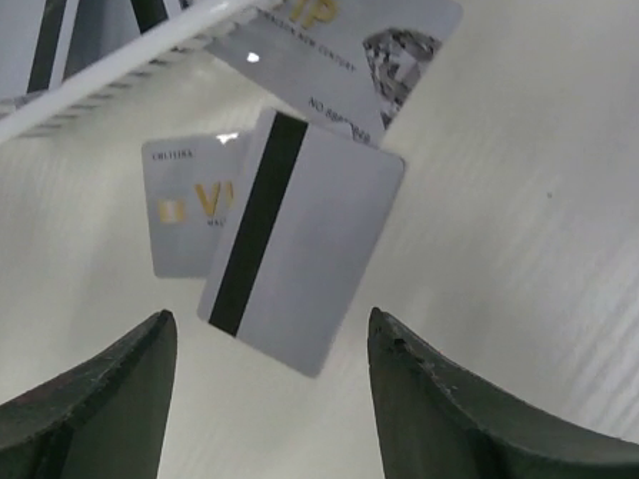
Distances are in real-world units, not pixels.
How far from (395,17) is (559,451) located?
5.79 inches

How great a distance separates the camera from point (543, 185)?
0.171 m

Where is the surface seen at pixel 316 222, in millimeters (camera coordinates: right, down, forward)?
(-1, -6, 196)

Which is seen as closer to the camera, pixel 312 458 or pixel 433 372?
pixel 433 372

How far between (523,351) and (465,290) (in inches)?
1.02

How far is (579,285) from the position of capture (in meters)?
0.172

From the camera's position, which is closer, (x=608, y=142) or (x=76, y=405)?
(x=76, y=405)

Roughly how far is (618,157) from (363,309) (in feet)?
0.295

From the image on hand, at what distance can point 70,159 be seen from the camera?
0.747 ft

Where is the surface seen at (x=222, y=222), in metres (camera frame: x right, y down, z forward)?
(-0.036, -0.006, 0.208)

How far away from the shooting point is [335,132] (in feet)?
0.623

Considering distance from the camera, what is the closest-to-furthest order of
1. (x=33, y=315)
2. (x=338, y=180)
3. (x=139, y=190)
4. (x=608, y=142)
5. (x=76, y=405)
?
(x=76, y=405), (x=608, y=142), (x=338, y=180), (x=139, y=190), (x=33, y=315)

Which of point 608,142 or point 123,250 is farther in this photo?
point 123,250

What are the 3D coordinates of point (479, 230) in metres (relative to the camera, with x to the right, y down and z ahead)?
(0.050, -0.003, 0.179)

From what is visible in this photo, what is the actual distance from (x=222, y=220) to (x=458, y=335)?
0.093m

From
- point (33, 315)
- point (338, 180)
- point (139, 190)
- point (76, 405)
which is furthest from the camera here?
point (33, 315)

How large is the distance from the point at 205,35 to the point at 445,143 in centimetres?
8.8

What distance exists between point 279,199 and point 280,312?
0.041 m

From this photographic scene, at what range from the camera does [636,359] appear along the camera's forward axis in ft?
0.555

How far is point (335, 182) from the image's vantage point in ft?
0.629

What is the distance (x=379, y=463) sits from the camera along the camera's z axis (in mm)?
201

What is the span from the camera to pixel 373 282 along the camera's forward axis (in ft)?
0.631

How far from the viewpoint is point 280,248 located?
0.202 meters
